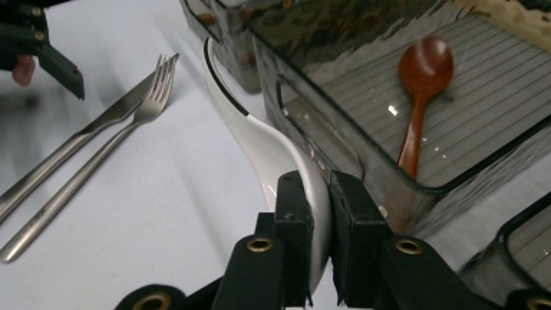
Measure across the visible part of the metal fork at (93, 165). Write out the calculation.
True size ≈ 19.2 cm
Edge pixels: (20, 255), (174, 68)
Size in pixels = sqrt((174 - 20)^2 + (255 - 68)^2) = 242 px
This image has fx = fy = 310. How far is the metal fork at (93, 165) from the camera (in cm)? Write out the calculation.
Distance = focal length * true size / size in pixels = 310 * 19.2 / 242 = 24.6 cm
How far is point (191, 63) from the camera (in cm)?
30.7
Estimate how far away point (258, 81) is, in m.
0.265
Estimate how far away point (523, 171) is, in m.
0.205
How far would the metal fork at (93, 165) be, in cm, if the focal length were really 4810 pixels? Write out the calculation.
Distance = focal length * true size / size in pixels = 4810 * 19.2 / 242 = 381.6 cm
